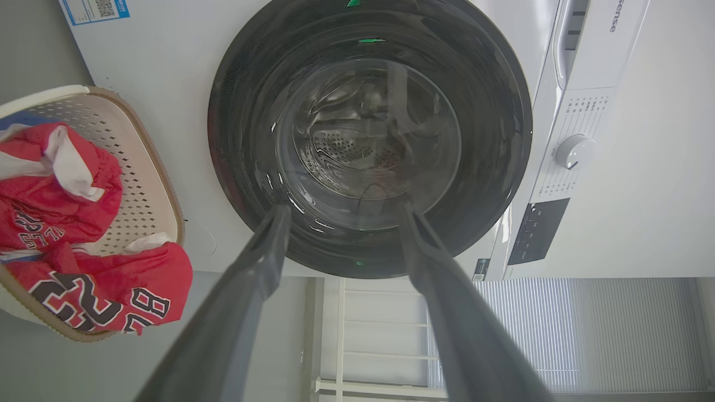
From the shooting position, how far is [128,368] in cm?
53.2

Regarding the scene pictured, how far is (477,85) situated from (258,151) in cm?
34.1

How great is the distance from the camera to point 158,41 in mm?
394

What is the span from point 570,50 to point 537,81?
5.3 cm

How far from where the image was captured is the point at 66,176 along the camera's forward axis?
1.066 feet

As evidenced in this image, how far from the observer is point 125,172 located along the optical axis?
0.44m

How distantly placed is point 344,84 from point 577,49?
332mm

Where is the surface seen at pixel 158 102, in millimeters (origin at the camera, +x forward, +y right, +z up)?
(444, -325, 151)

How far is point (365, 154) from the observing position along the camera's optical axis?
1.692 feet

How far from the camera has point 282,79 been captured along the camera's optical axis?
15.40 inches

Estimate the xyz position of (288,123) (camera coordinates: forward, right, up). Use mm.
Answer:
(467, -114, 120)

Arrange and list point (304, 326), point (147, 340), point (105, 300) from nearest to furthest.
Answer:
1. point (105, 300)
2. point (147, 340)
3. point (304, 326)

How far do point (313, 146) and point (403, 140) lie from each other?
0.545ft

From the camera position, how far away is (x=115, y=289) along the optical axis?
1.122 feet

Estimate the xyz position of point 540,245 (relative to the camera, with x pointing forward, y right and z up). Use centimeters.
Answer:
(54.2, 37.4, -10.5)

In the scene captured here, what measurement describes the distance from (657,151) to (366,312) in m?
1.96

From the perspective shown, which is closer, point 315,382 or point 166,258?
point 166,258

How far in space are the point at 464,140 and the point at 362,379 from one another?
204.7 centimetres

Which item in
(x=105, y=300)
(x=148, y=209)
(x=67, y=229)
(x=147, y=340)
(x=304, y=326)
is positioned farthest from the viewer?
(x=304, y=326)

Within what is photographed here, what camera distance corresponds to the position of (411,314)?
201.2 centimetres

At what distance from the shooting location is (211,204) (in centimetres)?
54.6

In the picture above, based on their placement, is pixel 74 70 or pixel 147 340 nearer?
pixel 74 70

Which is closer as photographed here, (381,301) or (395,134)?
(395,134)
